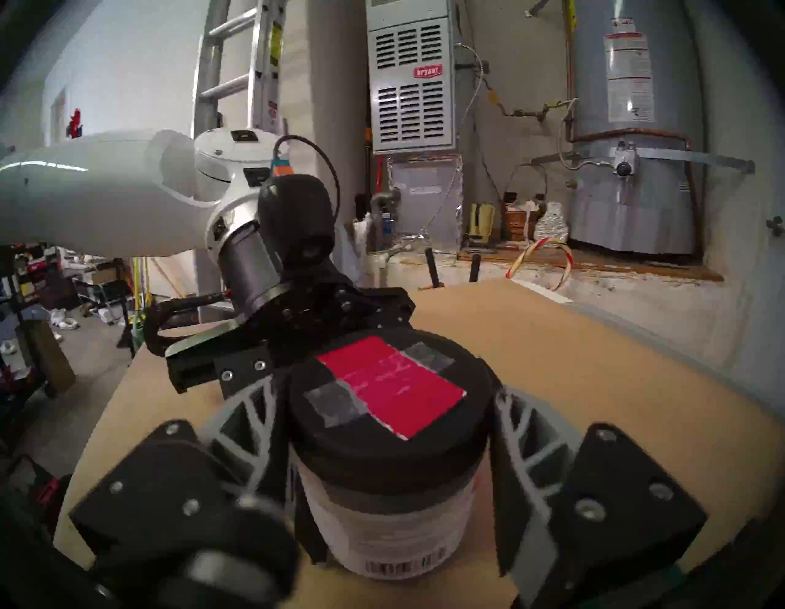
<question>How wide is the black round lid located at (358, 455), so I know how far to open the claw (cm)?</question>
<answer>6.3</answer>
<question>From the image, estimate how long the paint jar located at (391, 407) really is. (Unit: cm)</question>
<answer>10.2</answer>
